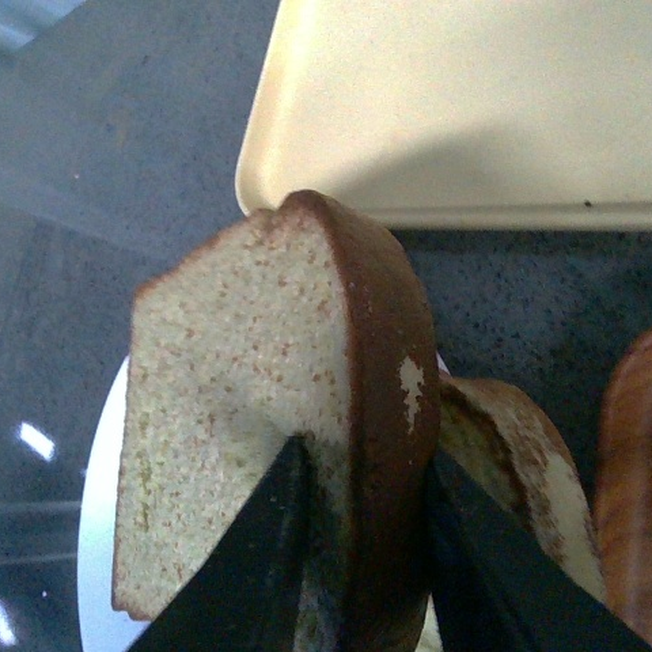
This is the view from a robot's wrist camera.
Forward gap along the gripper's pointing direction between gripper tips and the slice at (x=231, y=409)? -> 14 millimeters
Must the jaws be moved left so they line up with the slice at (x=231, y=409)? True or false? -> True
